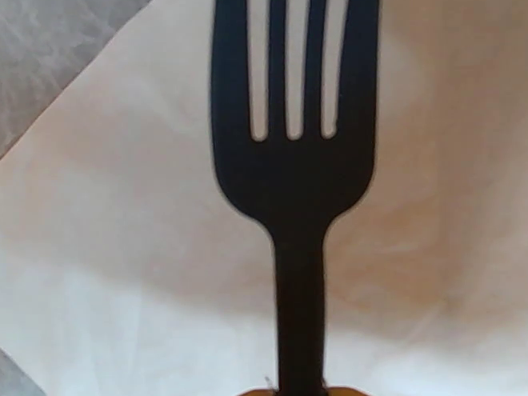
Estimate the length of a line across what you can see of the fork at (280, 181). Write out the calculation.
Physical size ≈ 2.2 cm
Edges: (217, 179), (368, 185)
Apparent size = √((368 - 217)² + (185 - 179)²) = 151 px
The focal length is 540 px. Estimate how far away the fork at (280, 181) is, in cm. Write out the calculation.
Distance = focal length × physical size / apparent size = 540 × 2.2 / 151 = 7.9 cm
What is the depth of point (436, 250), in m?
0.119
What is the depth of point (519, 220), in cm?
11.4
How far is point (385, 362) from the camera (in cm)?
12.3
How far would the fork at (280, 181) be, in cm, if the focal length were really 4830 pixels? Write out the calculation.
Distance = focal length × physical size / apparent size = 4830 × 2.2 / 151 = 70.4 cm
